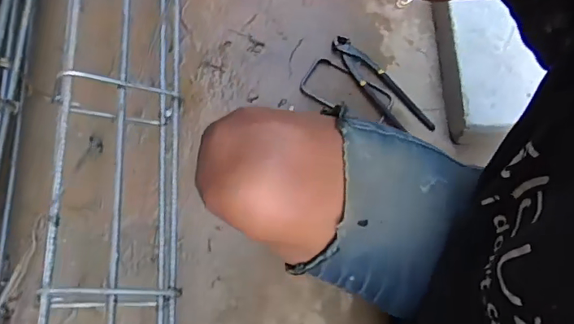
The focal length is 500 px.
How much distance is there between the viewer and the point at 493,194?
14.34 inches

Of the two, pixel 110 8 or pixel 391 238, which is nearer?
pixel 391 238

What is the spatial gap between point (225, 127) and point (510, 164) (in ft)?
0.666

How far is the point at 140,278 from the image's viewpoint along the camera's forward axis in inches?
26.80

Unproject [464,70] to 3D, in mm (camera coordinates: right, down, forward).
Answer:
(267, -137, 749)

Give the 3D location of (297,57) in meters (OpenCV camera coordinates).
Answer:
(0.017, -0.171, 0.816)

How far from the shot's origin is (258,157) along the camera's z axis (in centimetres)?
33.7

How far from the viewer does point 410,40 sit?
83.8 centimetres

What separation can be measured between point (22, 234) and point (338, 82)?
513 mm

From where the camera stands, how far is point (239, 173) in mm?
335

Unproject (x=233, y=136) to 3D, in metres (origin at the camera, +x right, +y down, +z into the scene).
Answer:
(-0.038, -0.018, 0.355)

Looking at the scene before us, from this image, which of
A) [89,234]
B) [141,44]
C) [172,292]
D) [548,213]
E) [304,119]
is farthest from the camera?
[141,44]

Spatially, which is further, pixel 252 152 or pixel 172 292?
pixel 172 292

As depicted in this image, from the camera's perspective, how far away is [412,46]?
0.835 m

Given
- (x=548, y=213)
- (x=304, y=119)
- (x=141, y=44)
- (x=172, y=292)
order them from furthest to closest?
(x=141, y=44) > (x=172, y=292) > (x=304, y=119) > (x=548, y=213)

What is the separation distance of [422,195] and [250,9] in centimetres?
53.1

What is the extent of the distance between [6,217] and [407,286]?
535 mm

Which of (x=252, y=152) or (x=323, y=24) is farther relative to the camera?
(x=323, y=24)

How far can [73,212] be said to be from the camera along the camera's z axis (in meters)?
0.709

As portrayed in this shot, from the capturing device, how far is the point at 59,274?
659 mm

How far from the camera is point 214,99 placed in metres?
0.777

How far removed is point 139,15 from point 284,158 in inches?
21.28

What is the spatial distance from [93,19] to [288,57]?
1.076 feet
